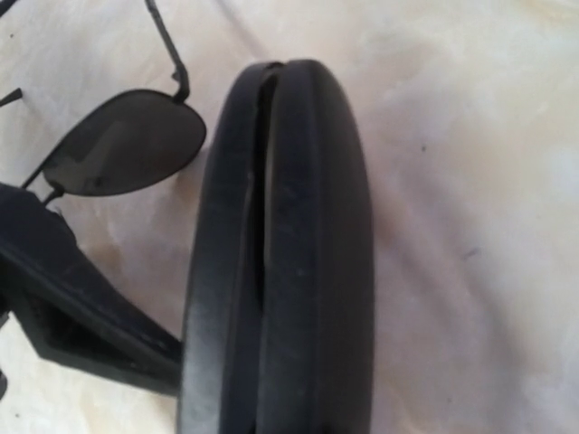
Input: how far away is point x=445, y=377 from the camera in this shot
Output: 12.7 cm
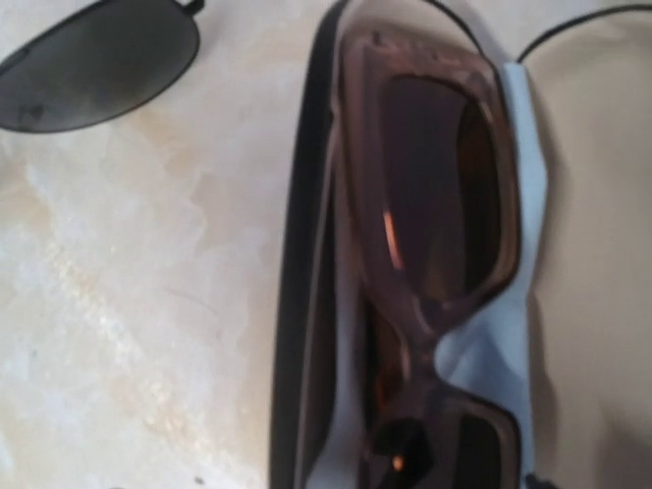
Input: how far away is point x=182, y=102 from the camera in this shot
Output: 16.0 cm
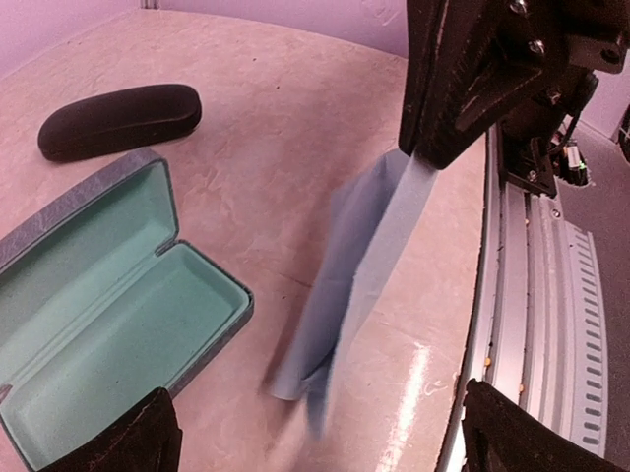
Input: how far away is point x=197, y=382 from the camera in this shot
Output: 16.7 cm
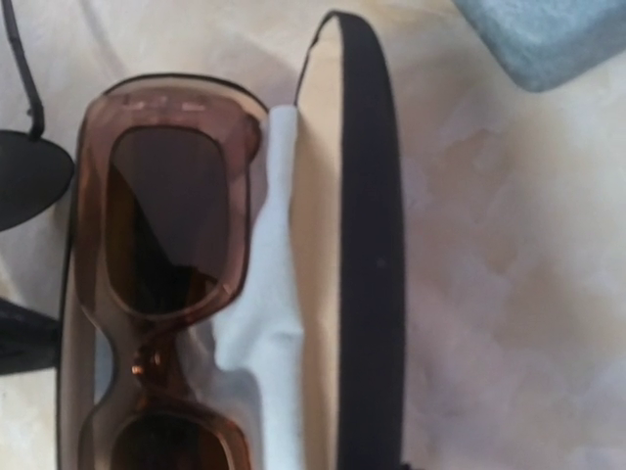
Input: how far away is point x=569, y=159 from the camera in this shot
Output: 12.3 cm
